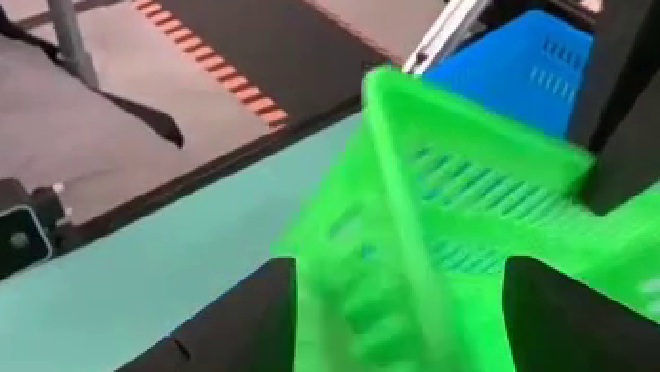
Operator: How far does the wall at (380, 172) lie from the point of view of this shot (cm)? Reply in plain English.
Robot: Estimated at 10.7 cm.
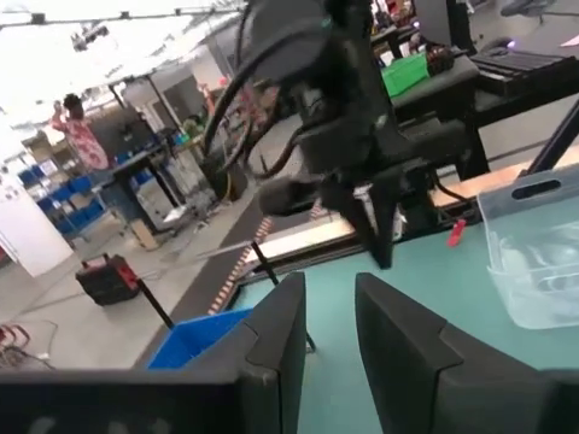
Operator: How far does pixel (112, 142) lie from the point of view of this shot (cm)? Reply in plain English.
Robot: Estimated at 395.8 cm.
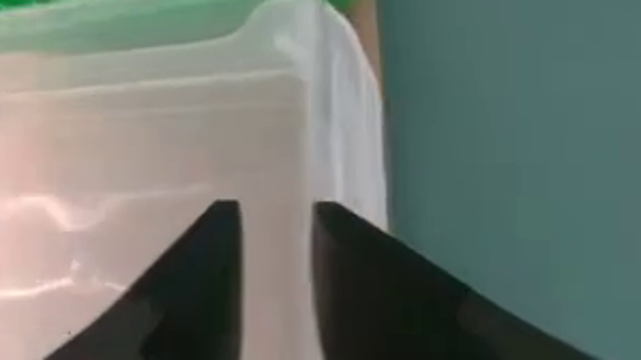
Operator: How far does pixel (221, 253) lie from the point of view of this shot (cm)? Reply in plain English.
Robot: Estimated at 8.5 cm.
